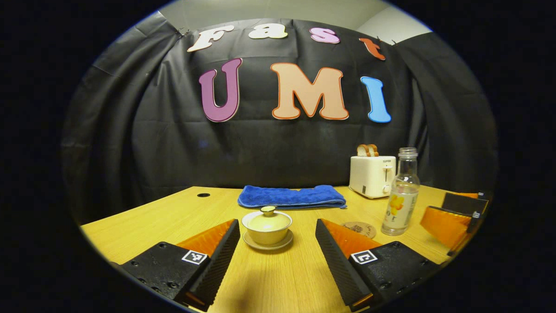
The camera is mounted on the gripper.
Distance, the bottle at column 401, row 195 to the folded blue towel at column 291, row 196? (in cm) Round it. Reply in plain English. The distance from the bottle at column 401, row 195 to the folded blue towel at column 291, row 196 is 31 centimeters.
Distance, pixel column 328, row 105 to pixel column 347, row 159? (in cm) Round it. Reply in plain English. The distance from pixel column 328, row 105 to pixel column 347, row 159 is 29 centimeters.
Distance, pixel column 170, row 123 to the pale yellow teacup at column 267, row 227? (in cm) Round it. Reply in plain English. The distance from pixel column 170, row 123 to the pale yellow teacup at column 267, row 227 is 71 centimeters.
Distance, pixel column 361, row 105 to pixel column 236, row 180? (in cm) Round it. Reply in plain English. The distance from pixel column 361, row 105 to pixel column 236, row 180 is 70 centimeters.
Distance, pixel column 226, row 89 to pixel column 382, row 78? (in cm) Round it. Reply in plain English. The distance from pixel column 226, row 89 to pixel column 382, row 78 is 84 centimeters.
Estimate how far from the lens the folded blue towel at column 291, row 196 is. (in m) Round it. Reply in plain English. From the lens, the folded blue towel at column 291, row 196 is about 0.43 meters away.
